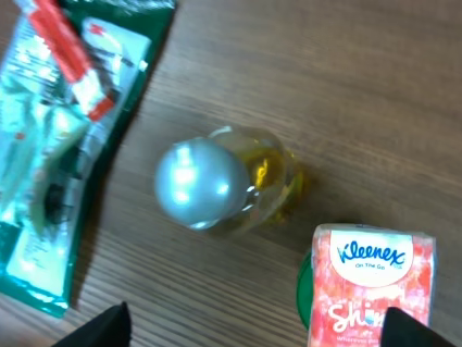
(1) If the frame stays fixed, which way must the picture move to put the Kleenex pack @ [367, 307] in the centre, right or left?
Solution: left
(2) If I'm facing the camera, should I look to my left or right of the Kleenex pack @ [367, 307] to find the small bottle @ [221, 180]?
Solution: right
